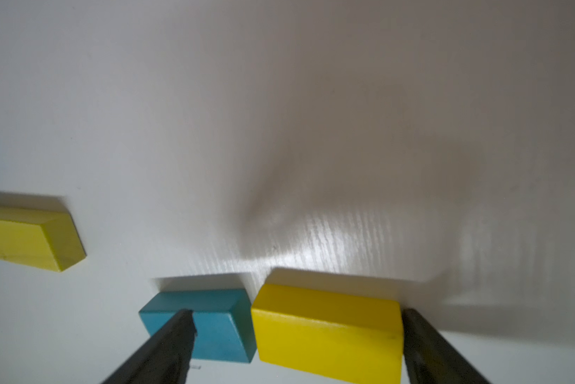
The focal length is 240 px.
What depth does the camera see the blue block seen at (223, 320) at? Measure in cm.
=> Approx. 10.7 cm
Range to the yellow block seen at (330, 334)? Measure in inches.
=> Approx. 3.5 in
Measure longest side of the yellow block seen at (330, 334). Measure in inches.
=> Approx. 2.3 in
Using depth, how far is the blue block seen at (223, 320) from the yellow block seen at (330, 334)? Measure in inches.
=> Approx. 1.9 in
